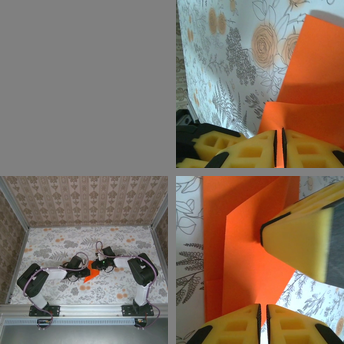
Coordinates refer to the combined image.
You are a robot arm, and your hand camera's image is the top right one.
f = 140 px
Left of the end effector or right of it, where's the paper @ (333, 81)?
right
